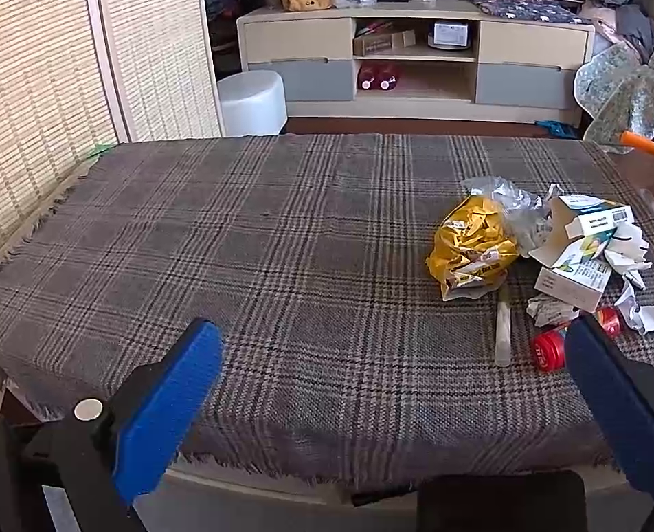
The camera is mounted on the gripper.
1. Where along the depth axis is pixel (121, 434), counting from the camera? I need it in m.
0.074
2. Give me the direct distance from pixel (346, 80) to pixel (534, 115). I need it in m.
0.811
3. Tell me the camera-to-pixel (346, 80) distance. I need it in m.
1.604
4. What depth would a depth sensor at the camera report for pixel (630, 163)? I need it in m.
0.586
